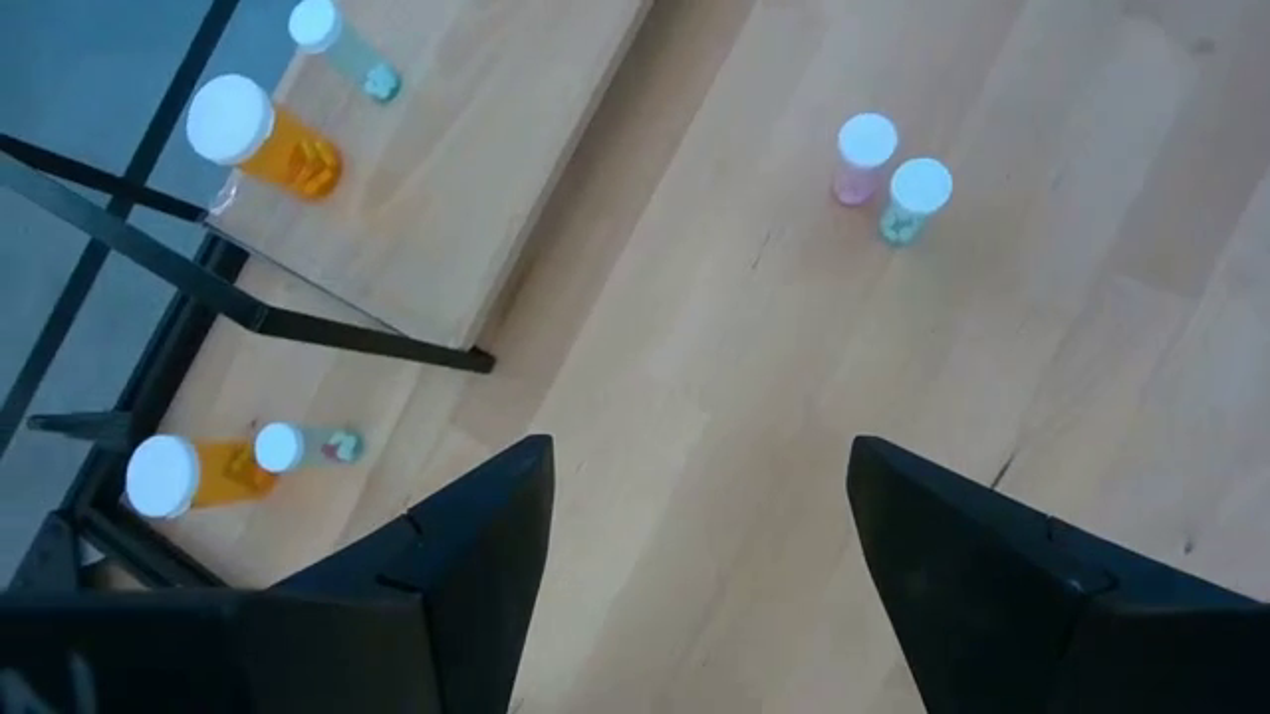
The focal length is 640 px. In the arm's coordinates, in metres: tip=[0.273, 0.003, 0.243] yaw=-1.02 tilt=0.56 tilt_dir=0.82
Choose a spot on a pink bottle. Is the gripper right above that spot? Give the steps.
Pink bottle: at (866, 135)
Going straight down, the gripper lands at: (737, 484)
Gap right in the image ~ 0.066 m
Gap up in the image ~ 0.160 m
Image right, in the arm's axes = (cos(yaw), sin(yaw)) = (cos(-1.02), sin(-1.02)) = (0.523, -0.852)
Image up, in the arm's axes = (-sin(yaw), cos(yaw)) = (0.852, 0.523)
Move = gap right * image right + gap up * image up = 0.066 * (0.523, -0.852) + 0.160 * (0.852, 0.523) = (0.171, 0.027) m
New position = tip + move = (0.273, 0.003) + (0.171, 0.027) = (0.444, 0.030) m
Distance to move = sqrt(0.171**2 + 0.027**2) = 0.173 m
Lined up (within 0.02 m)? 0.173 >= 0.02, so no
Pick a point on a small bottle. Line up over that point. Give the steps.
Small bottle: at (923, 179)
Going straight down, the gripper lands at: (737, 484)
Gap right in the image ~ 0.091 m
Gap up in the image ~ 0.137 m
Image right, in the arm's axes = (cos(yaw), sin(yaw)) = (cos(-1.02), sin(-1.02)) = (0.523, -0.852)
Image up, in the arm's axes = (-sin(yaw), cos(yaw)) = (0.852, 0.523)
Move = gap right * image right + gap up * image up = 0.091 * (0.523, -0.852) + 0.137 * (0.852, 0.523) = (0.164, -0.006) m
New position = tip + move = (0.273, 0.003) + (0.164, -0.006) = (0.437, -0.003) m
Distance to move = sqrt(0.164**2 + (-0.006)**2) = 0.164 m
Lined up before moving (within 0.02 m)? 0.164 >= 0.02, so no
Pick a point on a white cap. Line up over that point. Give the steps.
White cap: at (231, 108)
Going straight down, the gripper lands at: (737, 484)
Gap right in the image ~ -0.245 m
Gap up in the image ~ 0.186 m
Image right, in the arm's axes = (cos(yaw), sin(yaw)) = (cos(-1.02), sin(-1.02)) = (0.523, -0.852)
Image up, in the arm's axes = (-sin(yaw), cos(yaw)) = (0.852, 0.523)
Move = gap right * image right + gap up * image up = -0.245 * (0.523, -0.852) + 0.186 * (0.852, 0.523) = (0.030, 0.306) m
New position = tip + move = (0.273, 0.003) + (0.030, 0.306) = (0.303, 0.309) m
Distance to move = sqrt(0.030**2 + 0.306**2) = 0.307 m
Lined up before moving (within 0.02 m)? 0.307 >= 0.02, so no
